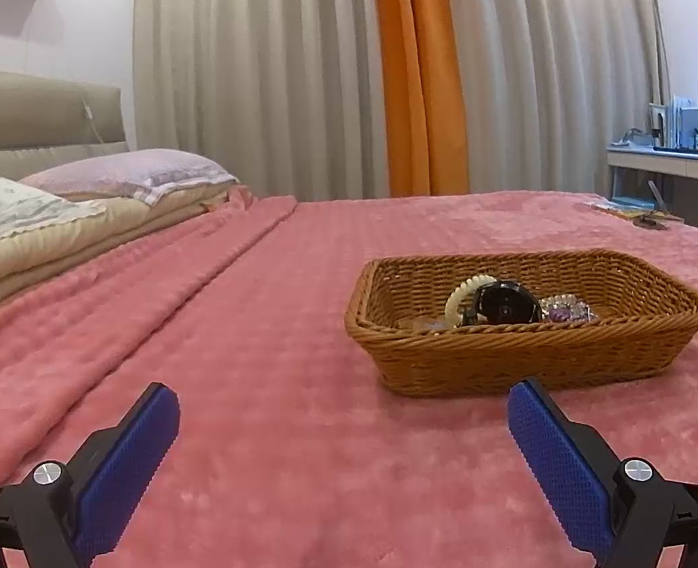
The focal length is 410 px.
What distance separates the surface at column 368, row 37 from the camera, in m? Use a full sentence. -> The estimated depth of the surface at column 368, row 37 from the camera is 1.806m.
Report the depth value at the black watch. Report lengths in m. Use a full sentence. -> The black watch lies at roughly 0.313m from the camera.
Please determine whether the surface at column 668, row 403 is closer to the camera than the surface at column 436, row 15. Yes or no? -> yes
